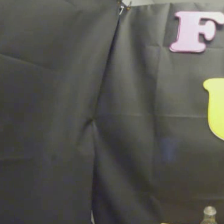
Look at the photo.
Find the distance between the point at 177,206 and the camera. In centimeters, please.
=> 77.4
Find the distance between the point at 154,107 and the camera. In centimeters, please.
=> 92.9
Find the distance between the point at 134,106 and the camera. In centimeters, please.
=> 95.8
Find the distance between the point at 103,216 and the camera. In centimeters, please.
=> 93.6
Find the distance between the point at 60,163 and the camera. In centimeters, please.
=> 83.3
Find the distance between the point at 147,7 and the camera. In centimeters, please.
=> 115.9
